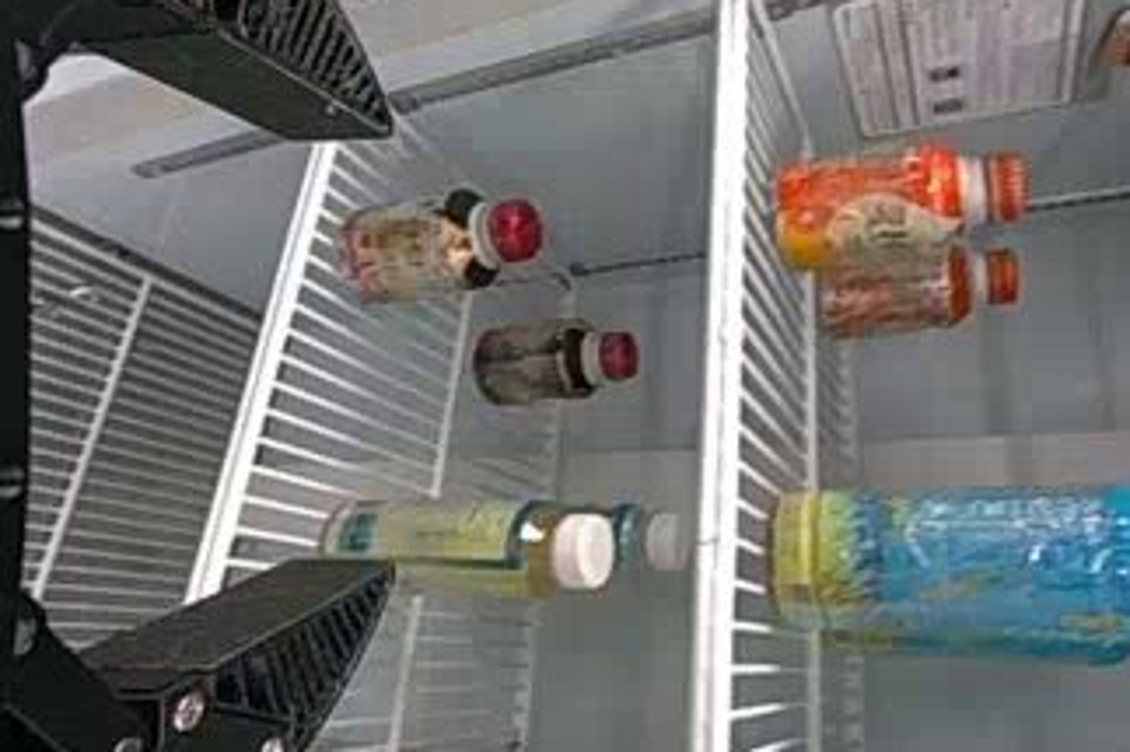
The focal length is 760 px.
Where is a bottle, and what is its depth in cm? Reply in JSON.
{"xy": [498, 547], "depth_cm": 41.7}
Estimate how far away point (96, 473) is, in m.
0.787
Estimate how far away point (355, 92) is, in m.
0.158
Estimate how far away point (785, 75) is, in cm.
49.3
